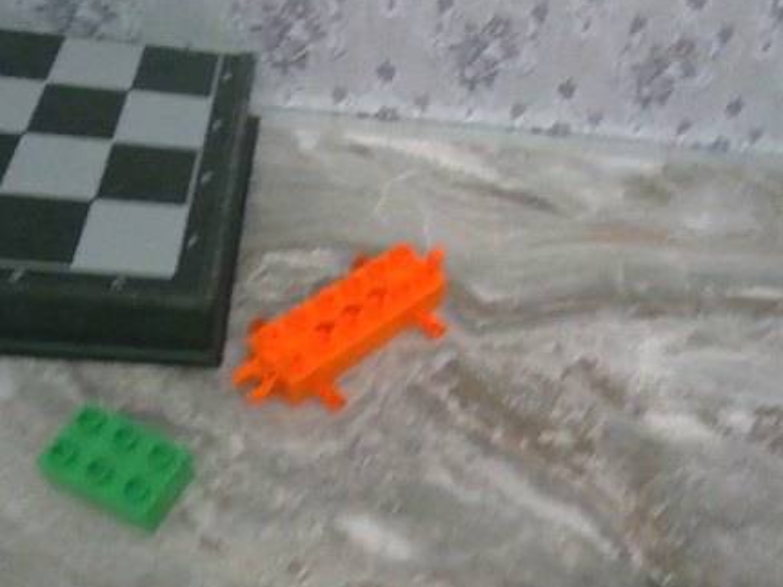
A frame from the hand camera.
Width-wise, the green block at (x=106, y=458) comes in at 3 cm.
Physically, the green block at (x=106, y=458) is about 5 cm in length.
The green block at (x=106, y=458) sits 27 cm from the camera.
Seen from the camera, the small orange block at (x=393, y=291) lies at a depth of 33 cm.
